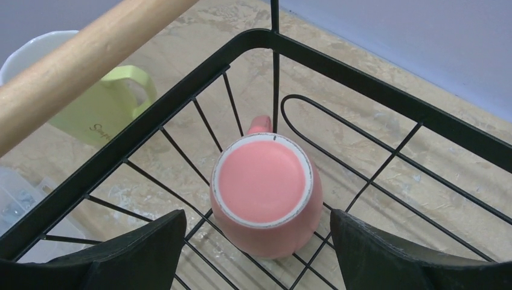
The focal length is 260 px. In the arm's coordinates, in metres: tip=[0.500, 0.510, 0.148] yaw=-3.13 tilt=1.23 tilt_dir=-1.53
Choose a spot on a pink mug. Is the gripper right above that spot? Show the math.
Pink mug: pixel (265, 185)
Where the gripper would land: (256, 213)
Offset right in the picture ~ 0.006 m
Offset up in the picture ~ 0.013 m
Picture right, in the arm's axes = (cos(yaw), sin(yaw)) = (cos(-3.13), sin(-3.13)) = (-1.000, -0.012)
Picture up, in the arm's axes = (-sin(yaw), cos(yaw)) = (0.012, -1.000)
Move = offset right * picture right + offset up * picture up = 0.006 * (-1.000, -0.012) + 0.013 * (0.012, -1.000) = (-0.006, -0.013) m
Target = tip + move = (0.500, 0.510) + (-0.006, -0.013) = (0.494, 0.497) m
Distance to move = sqrt((-0.006)**2 + (-0.013)**2) = 0.014 m
Lined up (within 0.02 m)? 0.014 < 0.02, so yes
